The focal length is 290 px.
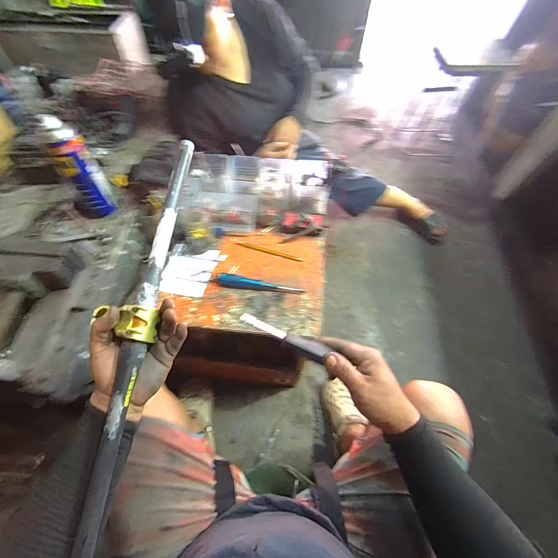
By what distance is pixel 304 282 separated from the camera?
2.253ft

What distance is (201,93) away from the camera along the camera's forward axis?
83.4 cm

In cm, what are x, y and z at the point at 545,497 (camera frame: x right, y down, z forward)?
(78.1, 64.8, 89.5)

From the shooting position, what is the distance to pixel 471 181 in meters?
1.566

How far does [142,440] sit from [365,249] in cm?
121.7

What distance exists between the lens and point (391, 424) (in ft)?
1.203

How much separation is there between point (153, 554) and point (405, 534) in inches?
14.48

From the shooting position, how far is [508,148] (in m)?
1.365

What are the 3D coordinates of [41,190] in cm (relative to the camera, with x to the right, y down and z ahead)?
(-62.9, -23.1, 71.6)

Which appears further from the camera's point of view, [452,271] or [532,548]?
[452,271]

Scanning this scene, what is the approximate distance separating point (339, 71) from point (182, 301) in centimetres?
254.3

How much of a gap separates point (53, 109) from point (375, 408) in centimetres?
107.1

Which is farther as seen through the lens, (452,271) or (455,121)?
(455,121)

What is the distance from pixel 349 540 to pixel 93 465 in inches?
15.18

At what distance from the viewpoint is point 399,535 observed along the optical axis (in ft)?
1.420

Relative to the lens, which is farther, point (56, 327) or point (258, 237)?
point (258, 237)

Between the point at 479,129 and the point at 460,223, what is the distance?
1.899 feet

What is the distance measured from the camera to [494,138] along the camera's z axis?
149.0 cm

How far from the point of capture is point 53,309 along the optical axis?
50.8cm

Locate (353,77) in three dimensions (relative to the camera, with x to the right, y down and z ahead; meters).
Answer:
(0.547, -1.523, 2.253)

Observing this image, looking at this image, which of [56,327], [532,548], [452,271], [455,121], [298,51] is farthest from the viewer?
[455,121]

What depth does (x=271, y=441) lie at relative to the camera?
913 millimetres

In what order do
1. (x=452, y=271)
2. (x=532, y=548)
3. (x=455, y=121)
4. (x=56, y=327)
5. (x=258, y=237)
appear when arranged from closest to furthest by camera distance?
(x=532, y=548) < (x=56, y=327) < (x=258, y=237) < (x=452, y=271) < (x=455, y=121)
